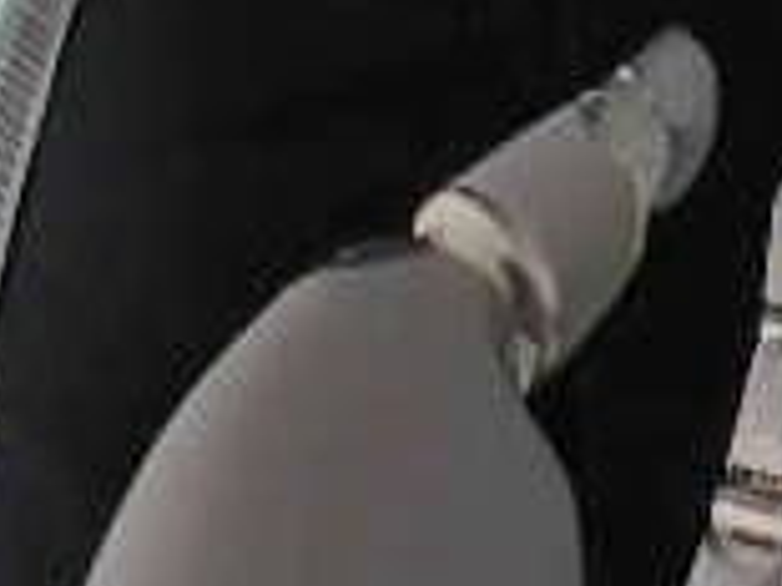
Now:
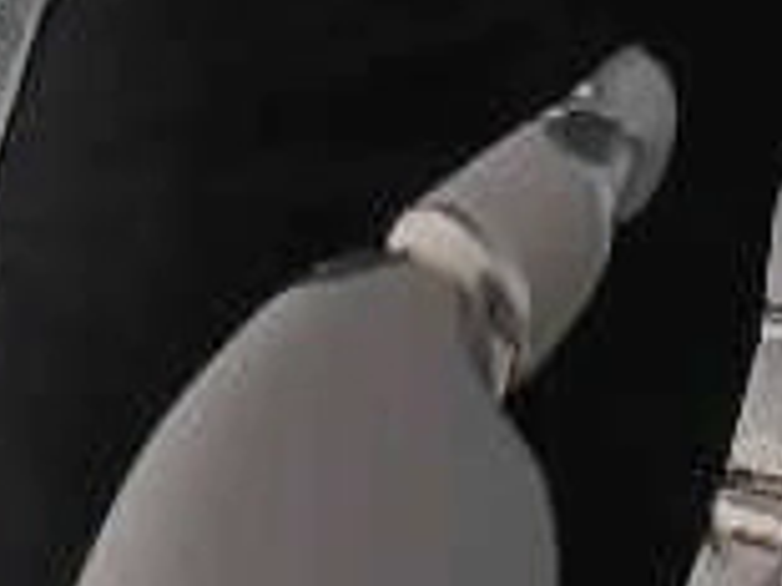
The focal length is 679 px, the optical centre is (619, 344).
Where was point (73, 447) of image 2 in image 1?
[112, 448]
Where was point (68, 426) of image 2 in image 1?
[107, 428]
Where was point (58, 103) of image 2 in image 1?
[89, 107]
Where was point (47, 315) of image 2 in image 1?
[84, 318]
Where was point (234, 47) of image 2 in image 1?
[262, 44]
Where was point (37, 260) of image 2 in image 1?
[73, 264]
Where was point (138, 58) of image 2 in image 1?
[167, 58]
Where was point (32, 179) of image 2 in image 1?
[66, 183]
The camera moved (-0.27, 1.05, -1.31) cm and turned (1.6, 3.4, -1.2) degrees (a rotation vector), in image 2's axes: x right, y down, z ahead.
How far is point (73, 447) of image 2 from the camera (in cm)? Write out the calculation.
Match in image 1: (112, 448)
Lens distortion: too large to triangulate
Depth by eye ≈ 85.1 cm
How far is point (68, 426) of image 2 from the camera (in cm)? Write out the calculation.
Match in image 1: (107, 428)
Lens distortion: too large to triangulate
Depth by eye ≈ 86.6 cm
